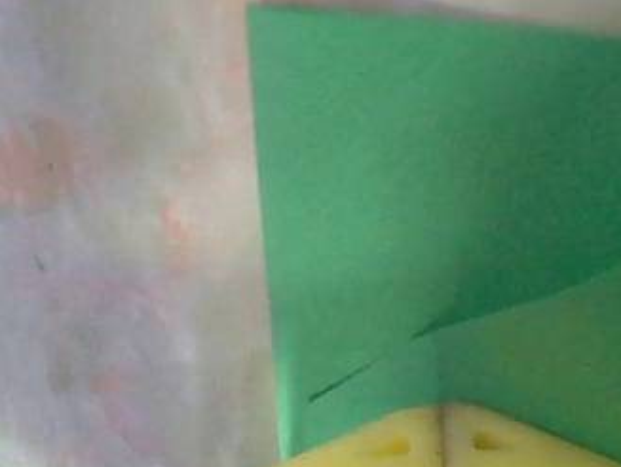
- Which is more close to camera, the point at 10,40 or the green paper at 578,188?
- The green paper at 578,188.
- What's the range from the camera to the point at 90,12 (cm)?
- 13.6 cm.
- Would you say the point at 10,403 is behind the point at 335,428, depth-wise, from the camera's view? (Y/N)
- Y.
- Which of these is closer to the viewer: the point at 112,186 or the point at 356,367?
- The point at 356,367.
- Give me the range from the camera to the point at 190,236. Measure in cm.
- 13.2 cm.
